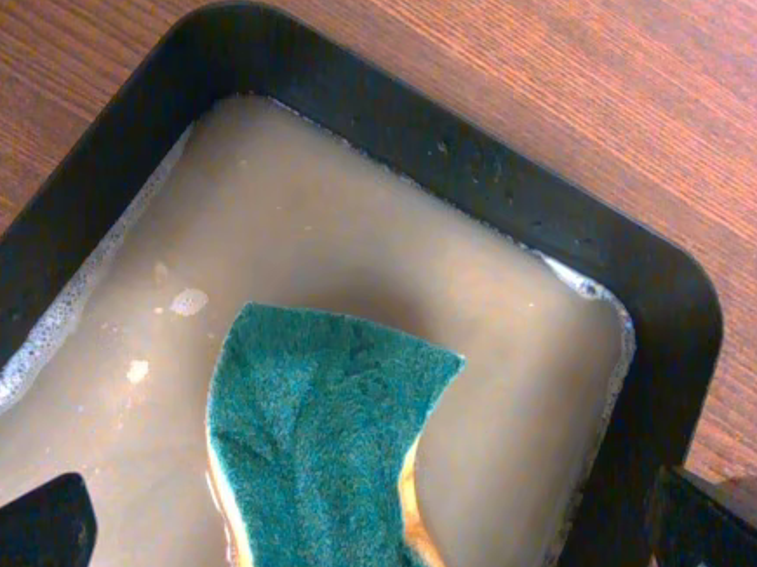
1. how much further does the gripper need to advance to be level with the sponge at 329,381
Answer in centimetres.
5.9
2. Is the sponge at 329,381 on the gripper's line, within 4 centimetres? (yes/no)
Yes
